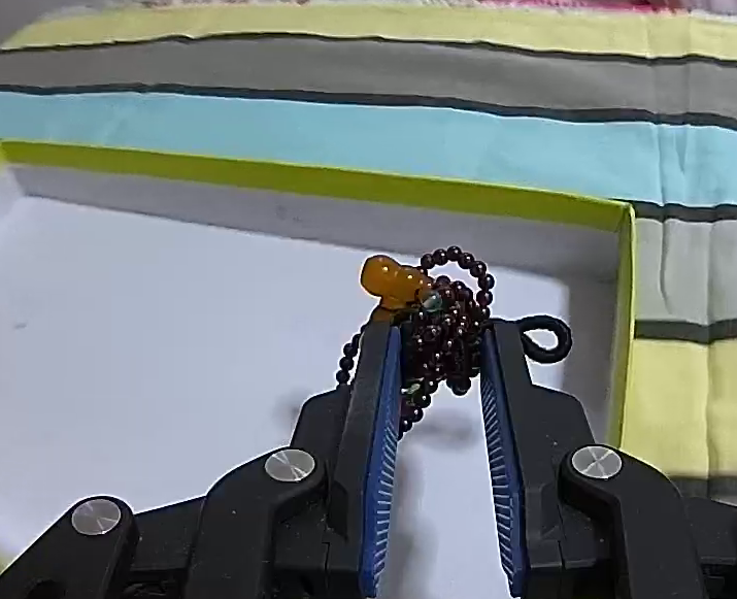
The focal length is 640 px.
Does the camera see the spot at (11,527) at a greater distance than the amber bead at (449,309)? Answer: yes
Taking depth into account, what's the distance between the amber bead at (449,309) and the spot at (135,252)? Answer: about 15.7 cm
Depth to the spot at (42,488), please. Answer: about 18.2 cm
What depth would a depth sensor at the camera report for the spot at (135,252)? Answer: about 24.1 cm
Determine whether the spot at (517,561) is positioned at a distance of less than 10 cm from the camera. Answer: yes
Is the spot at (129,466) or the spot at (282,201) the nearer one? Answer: the spot at (129,466)
